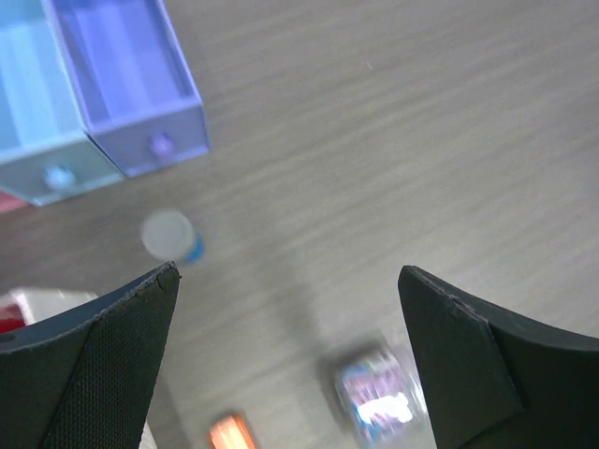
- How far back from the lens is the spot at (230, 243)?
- 30.1 cm
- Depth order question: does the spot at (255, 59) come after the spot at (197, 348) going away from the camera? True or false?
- true
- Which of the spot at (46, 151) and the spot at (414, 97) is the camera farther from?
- the spot at (414, 97)
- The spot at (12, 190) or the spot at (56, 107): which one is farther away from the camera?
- the spot at (56, 107)
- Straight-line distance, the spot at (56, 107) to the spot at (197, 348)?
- 23.7 cm
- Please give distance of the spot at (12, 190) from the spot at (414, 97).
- 33.8 cm
